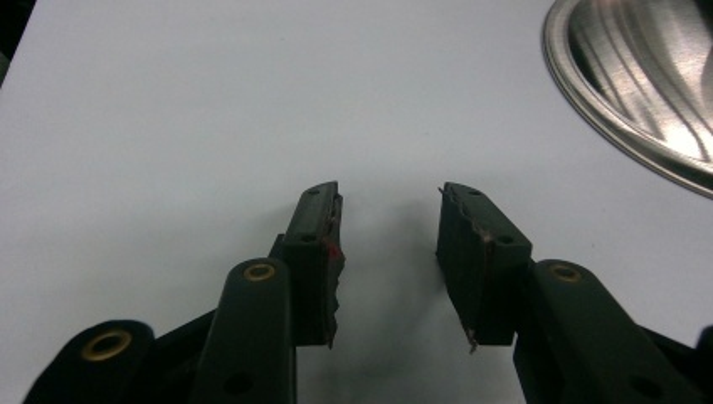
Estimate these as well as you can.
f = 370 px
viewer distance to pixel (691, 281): 106 millimetres.
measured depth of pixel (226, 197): 121 millimetres.
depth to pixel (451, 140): 133 millimetres.
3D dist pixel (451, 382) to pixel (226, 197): 87 millimetres.
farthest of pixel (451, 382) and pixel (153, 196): Pixel (153, 196).
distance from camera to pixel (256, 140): 134 millimetres.
